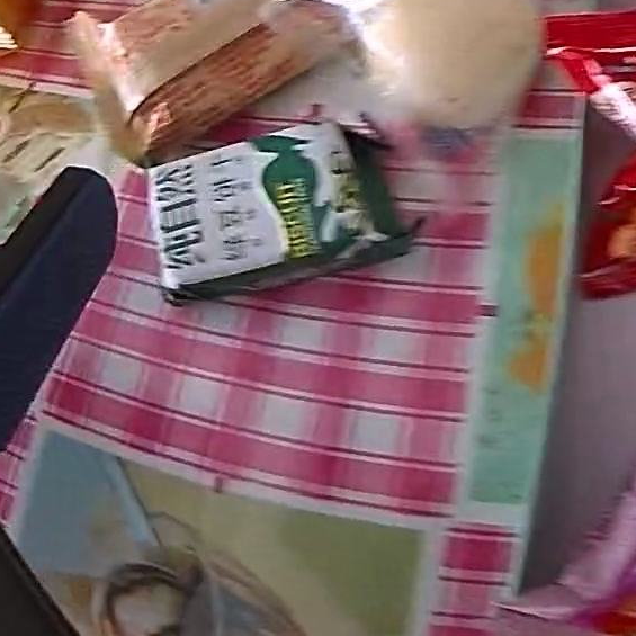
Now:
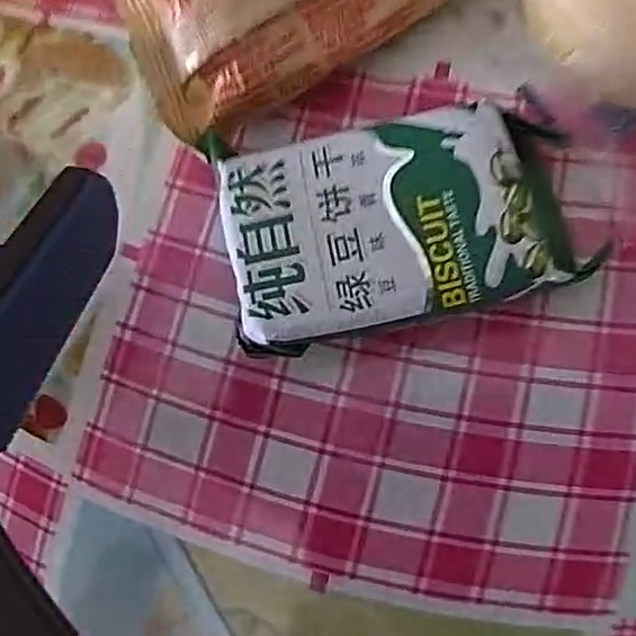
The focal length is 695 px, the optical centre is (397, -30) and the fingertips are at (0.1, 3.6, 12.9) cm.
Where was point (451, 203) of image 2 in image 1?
[300, 186]
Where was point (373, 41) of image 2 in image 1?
[261, 88]
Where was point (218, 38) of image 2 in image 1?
[150, 85]
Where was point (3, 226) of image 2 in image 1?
[0, 232]
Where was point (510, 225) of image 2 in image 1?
[340, 199]
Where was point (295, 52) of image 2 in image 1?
[204, 95]
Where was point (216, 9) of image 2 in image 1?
[148, 65]
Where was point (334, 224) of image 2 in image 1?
[223, 203]
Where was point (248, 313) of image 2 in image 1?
[165, 267]
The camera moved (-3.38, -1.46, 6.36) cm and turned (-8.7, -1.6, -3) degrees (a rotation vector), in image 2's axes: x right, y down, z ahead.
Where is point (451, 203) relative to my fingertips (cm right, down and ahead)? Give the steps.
In image 1: (300, 186)
Lens distortion: small
Without the rotation = (300, 186) rotated by (8.7, 1.6, 3) degrees = (315, 70)
Shift in x = 315 - 451 = -136 px
Pixels from centre = 315 - 397 = -82 px
Depth = (focal length · move right - pixels from centre · move ahead) / shift = (695 · (-3.38) - (-82) · 6.36) / (-136) = (-2349.1 - (-521.52)) / (-136) = -1827.58 / (-136) = 13.4 cm
Right of the camera ≈ 1.1 cm
Down from the camera ≈ 4.7 cm
Offset = (right, down, depth) - fingertips = (1.1, 4.7, 13.4) - (0.1, 3.6, 12.9) = (1.0, 1.1, 0.5) cm
Between the fingers? maybe
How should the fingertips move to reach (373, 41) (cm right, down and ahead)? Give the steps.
In image 1: (261, 88)
Lens distortion: small
Without the rotation = (261, 88) rotated by (8.7, 1.6, 3) degrees = (280, -26)
Shift in x = 280 - 373 = -93 px
Pixels from centre = 280 - 397 = -117 px
Depth = (focal length · move right - pixels from centre · move ahead) / shift = (695 · (-3.38) - (-117) · 6.36) / (-93) = (-2349.1 - (-744.12)) / (-93) = -1604.98 / (-93) = 17.3 cm
Right of the camera = (x - centre x) · depth / focal length = (373 - 397) · 17.3 / 695 = -0.6 cm
Down from the camera = (y - centre y) · depth / focal length = (41 - (-30)) · 17.3 / 695 = 1.8 cm
Offset = (right, down, depth) - fingertips = (-0.6, 1.8, 17.3) - (0.1, 3.6, 12.9) = (-0.7, -1.8, 4.4) cm
Between the fingers? no
